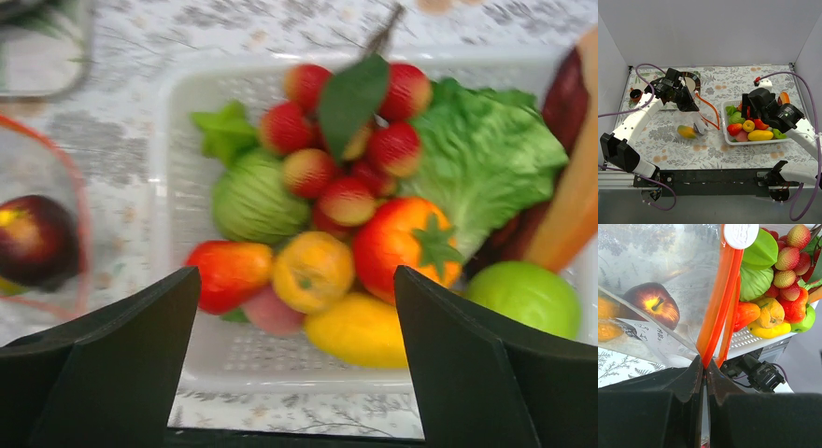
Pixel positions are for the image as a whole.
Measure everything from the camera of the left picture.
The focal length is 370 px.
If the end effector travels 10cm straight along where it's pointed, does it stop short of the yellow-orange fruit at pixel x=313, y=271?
No.
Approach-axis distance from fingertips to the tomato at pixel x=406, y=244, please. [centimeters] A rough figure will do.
7cm.
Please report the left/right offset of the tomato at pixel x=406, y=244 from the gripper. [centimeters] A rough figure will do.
Right by 7cm.
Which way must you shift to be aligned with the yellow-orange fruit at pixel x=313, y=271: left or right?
Right.
